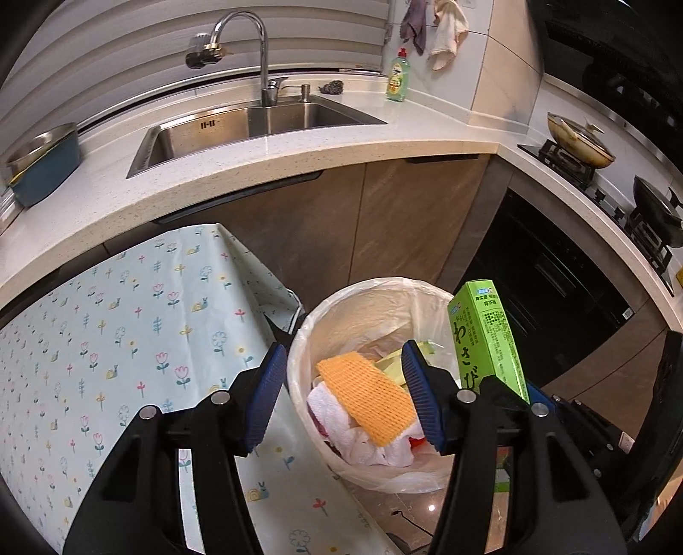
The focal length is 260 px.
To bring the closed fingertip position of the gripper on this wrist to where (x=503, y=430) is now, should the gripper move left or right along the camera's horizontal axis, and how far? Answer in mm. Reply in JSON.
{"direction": "right", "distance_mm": 51}

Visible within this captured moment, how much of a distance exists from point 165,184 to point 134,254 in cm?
11.3

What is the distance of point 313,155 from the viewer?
1.304ft

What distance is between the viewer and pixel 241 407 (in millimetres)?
74

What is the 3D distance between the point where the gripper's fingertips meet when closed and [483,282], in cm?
13.0

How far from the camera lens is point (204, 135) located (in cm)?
64.6

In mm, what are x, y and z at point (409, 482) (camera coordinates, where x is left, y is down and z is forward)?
(-59, 181, 174)

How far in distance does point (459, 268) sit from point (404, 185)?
1.906 feet

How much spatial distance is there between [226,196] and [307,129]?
22.2 centimetres

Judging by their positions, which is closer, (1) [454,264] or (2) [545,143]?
(2) [545,143]

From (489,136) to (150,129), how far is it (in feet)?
3.469

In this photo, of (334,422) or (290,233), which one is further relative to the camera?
(290,233)

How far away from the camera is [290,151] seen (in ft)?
1.251

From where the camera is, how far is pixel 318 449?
0.184 m

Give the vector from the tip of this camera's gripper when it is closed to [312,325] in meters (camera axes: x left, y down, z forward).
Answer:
(0.030, 0.015, 0.139)

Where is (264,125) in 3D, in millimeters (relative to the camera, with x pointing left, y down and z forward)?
(246, -483, 711)

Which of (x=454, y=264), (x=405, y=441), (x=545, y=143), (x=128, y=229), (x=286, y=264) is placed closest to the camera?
(x=405, y=441)

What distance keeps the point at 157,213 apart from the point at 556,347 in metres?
1.157

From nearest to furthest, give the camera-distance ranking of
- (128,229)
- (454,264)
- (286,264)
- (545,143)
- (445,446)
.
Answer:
1. (445,446)
2. (128,229)
3. (286,264)
4. (545,143)
5. (454,264)

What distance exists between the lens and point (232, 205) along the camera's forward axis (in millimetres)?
395

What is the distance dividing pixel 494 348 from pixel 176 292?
319 millimetres

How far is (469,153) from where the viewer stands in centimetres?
59.9

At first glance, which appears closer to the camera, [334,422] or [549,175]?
[334,422]

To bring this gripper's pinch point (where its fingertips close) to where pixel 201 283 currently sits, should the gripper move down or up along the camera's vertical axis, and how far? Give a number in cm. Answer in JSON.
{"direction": "up", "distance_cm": 2.8}

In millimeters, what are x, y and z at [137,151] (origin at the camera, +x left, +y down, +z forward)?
(470, -289, 414)

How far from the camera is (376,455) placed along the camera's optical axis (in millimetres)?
266

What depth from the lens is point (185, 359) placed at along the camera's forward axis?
213 millimetres
